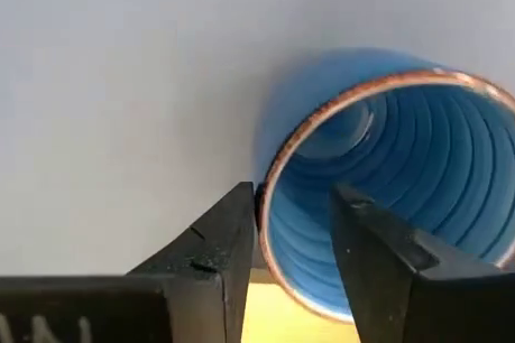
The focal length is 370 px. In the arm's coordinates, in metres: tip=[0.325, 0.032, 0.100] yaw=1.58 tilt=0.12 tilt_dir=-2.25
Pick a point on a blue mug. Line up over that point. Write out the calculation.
Blue mug: at (387, 123)
Going straight down, the gripper lands at: (302, 121)
Error right in the image ~ 0.040 m
Error up in the image ~ 0.008 m
Image right, in the arm's axes = (cos(yaw), sin(yaw)) = (cos(1.58), sin(1.58)) = (-0.009, 1.000)
Image up, in the arm's axes = (-sin(yaw), cos(yaw)) = (-1.000, -0.009)
Move = error right * image right + error up * image up = 0.040 * (-0.009, 1.000) + 0.008 * (-1.000, -0.009) = (-0.008, 0.040) m
New position = tip + move = (0.325, 0.032) + (-0.008, 0.040) = (0.317, 0.072) m
Distance to move = sqrt((-0.008)**2 + 0.040**2) = 0.041 m
Lined up before the move (within 0.02 m)? 0.041 >= 0.02, so no
